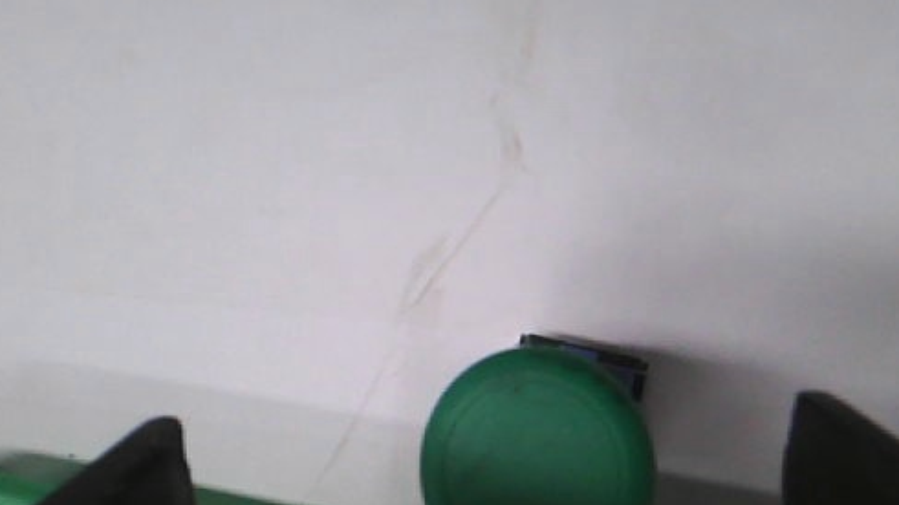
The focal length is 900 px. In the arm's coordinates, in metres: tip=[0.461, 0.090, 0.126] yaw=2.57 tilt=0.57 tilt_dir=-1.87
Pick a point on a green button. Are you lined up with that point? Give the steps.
Green button: pixel (535, 454)
Spot straight below the gripper: (536, 458)
Error right in the image ≈ 0.000 m
Error up in the image ≈ 0.001 m
Image right, in the arm's axes = (cos(yaw), sin(yaw)) = (cos(2.57), sin(2.57)) = (-0.841, 0.541)
Image up, in the arm's axes = (-sin(yaw), cos(yaw)) = (-0.541, -0.841)
Move = error right * image right + error up * image up = 0.000 * (-0.841, 0.541) + 0.001 * (-0.541, -0.841) = (-0.001, -0.001) m
Goal = tip + move = (0.461, 0.090) + (-0.001, -0.001) = (0.460, 0.089) m
Length of the move = sqrt((-0.001)^2 + (-0.001)^2) = 0.001 m
Lined up (within 0.02 m)? 0.001 < 0.02, so yes
